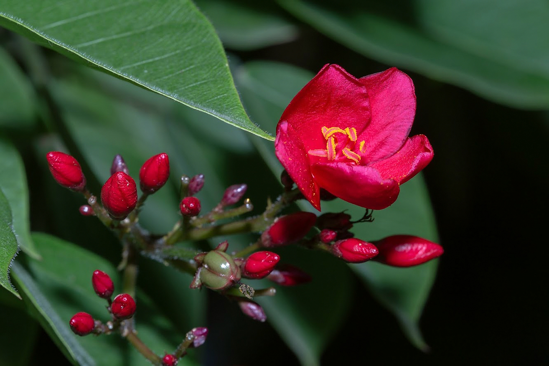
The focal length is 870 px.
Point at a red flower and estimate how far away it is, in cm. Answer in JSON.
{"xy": [352, 137], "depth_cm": 14.3}
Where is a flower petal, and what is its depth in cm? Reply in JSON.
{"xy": [328, 106], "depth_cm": 14.0}
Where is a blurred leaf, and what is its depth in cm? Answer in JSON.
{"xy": [388, 221], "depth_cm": 17.7}
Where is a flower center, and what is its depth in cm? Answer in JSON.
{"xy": [340, 145], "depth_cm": 14.6}
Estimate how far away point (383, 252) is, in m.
0.146
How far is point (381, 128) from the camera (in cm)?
14.3
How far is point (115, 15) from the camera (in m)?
0.138
